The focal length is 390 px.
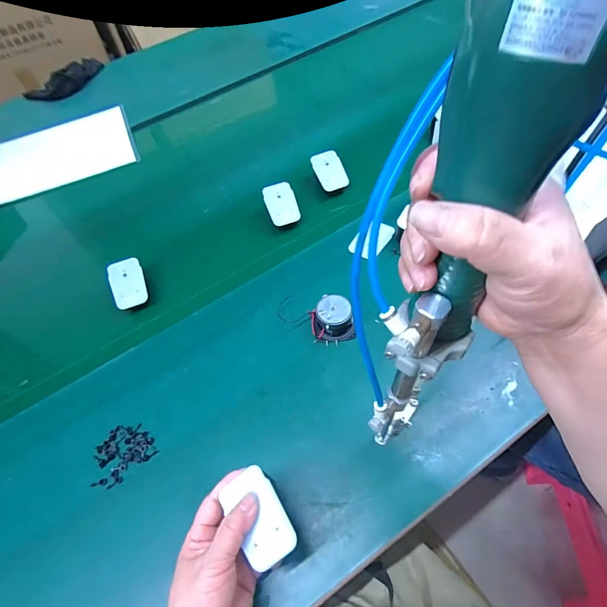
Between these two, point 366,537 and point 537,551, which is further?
point 537,551

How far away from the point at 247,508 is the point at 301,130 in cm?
64.4

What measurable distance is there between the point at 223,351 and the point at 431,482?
0.913 feet

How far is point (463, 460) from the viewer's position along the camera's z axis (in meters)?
0.394

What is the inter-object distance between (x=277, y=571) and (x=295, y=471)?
3.43 inches

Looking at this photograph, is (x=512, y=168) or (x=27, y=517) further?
(x=27, y=517)

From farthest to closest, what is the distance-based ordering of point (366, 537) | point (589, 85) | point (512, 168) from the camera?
point (366, 537), point (512, 168), point (589, 85)

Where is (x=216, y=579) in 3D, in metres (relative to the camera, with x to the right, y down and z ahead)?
(-0.063, 0.199, 0.279)

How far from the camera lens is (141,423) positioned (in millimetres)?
447

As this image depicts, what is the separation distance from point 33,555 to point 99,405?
168 mm

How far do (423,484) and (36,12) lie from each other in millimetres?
1439

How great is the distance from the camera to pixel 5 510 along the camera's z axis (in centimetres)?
43.4

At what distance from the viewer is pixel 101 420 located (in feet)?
1.457

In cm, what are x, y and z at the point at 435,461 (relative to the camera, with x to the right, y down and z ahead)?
(13.6, 16.3, 39.8)

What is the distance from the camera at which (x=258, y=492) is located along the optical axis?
31.5 centimetres

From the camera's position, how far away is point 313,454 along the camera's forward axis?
411 mm

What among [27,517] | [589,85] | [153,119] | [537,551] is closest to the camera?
[589,85]

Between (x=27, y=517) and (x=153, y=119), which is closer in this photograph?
(x=27, y=517)

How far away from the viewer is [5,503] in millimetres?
435

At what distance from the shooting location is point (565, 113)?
12.8 cm

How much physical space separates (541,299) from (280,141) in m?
0.655

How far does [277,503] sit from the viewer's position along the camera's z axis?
0.309m

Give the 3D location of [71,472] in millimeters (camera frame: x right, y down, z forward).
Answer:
(-253, 185, 422)
